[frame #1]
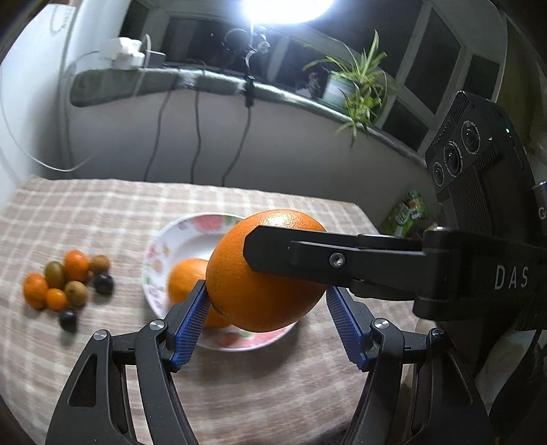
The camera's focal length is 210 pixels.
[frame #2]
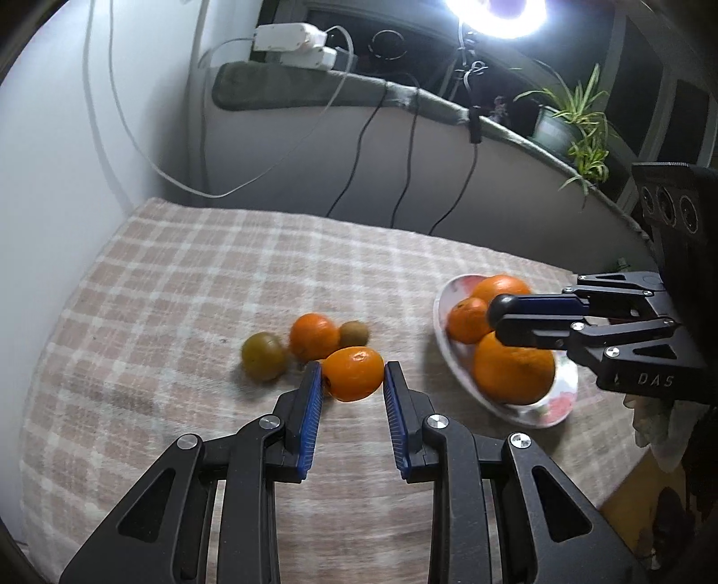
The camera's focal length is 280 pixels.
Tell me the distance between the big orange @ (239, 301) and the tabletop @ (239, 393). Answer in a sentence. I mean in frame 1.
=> It's about 0.128 m.
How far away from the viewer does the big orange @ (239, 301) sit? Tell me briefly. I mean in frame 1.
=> Around 0.095 m.
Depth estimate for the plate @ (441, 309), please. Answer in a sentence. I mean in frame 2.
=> Its depth is about 0.233 m.
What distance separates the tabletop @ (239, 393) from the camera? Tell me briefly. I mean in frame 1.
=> Estimated at 0.147 m.
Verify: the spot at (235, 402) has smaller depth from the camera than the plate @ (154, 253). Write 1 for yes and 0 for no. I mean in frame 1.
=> 1
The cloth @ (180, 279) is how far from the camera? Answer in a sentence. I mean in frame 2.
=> I'd estimate 0.226 m.
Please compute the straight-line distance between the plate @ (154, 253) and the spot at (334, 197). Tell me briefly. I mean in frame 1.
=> Looks like 0.582 m.
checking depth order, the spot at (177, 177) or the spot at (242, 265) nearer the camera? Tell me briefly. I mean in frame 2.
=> The spot at (242, 265), I think.
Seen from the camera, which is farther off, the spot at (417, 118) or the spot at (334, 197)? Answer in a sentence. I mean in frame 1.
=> The farther one is the spot at (417, 118).
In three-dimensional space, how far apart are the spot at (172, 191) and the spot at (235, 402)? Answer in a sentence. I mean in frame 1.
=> They're about 0.324 m apart.
